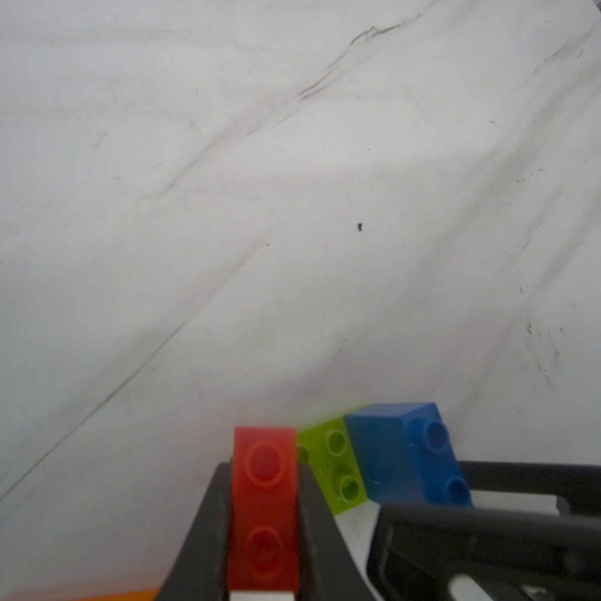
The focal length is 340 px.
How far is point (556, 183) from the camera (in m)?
0.236
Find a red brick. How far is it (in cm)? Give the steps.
Position in the image: (264, 525)
Edge pixels: (232, 509), (297, 509)
Apparent size = 297 - 232 = 65 px
Physical size ≈ 1.4 cm
Depth = focal length · physical size / apparent size = 340 · 1.4 / 65 = 7.3 cm
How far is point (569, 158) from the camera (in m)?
0.249
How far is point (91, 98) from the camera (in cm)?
16.2
